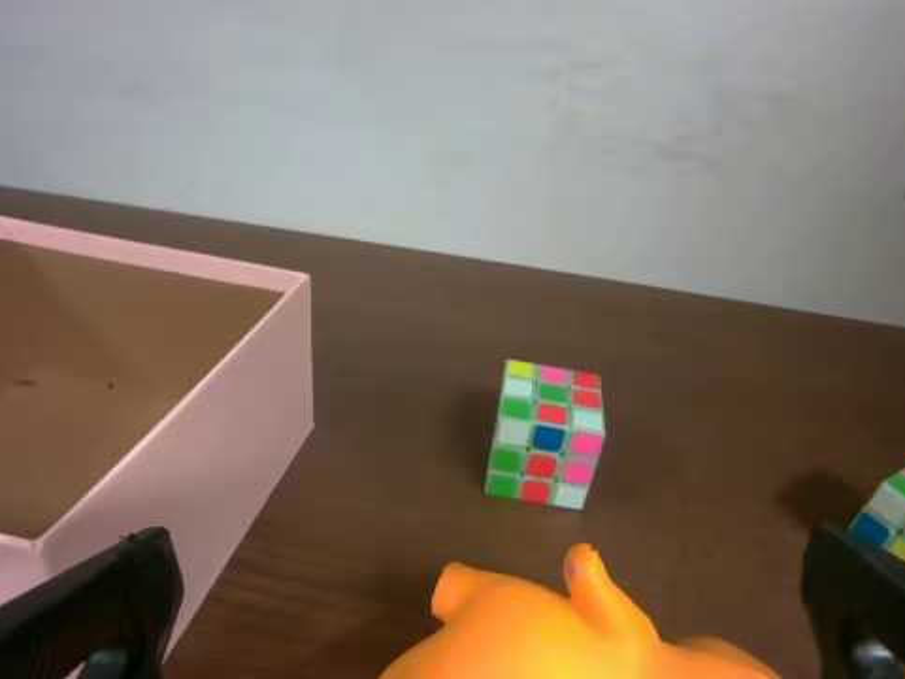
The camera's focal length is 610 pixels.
Ranked by vertical place in the image, with rank 1 nearest the top edge, which of the cube near (549,432) or the yellow toy has the higher-numbered rank?
Answer: the yellow toy
If the cube near (549,432) and the yellow toy swapped places, would the cube near (549,432) look bigger to the camera afterward?
Answer: yes
Moving your eyes upward from the bottom of the picture, which do you hit first: the cube near (549,432) or the yellow toy?
Answer: the yellow toy
